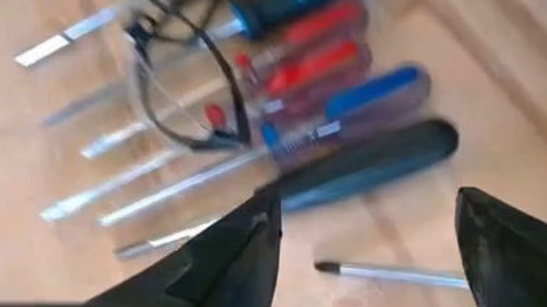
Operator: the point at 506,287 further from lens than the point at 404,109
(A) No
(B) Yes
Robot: (A) No
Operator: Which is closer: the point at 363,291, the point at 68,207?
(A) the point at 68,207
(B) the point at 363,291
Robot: (B) the point at 363,291
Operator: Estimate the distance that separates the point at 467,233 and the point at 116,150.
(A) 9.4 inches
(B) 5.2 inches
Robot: (A) 9.4 inches
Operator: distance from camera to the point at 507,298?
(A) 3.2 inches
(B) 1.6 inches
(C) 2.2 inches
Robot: (A) 3.2 inches
